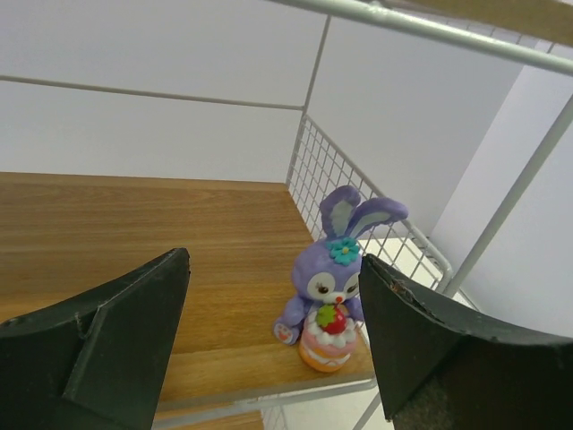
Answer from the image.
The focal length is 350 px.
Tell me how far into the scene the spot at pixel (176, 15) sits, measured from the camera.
roughly 40.5 cm
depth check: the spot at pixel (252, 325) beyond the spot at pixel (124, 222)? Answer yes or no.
no
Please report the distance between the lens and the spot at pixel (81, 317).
roughly 7.7 cm
